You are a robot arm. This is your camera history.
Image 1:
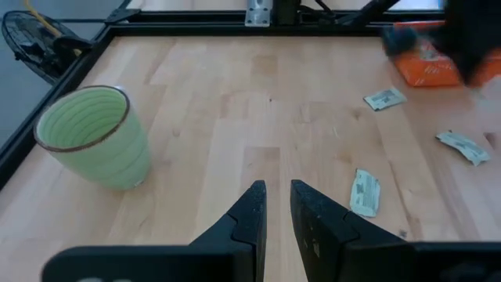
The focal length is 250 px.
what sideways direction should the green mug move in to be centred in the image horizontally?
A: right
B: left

A

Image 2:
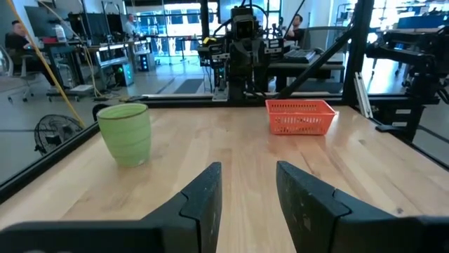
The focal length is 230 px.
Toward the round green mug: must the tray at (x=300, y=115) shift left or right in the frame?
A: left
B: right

A

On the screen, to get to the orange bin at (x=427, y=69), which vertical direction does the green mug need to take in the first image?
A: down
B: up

B

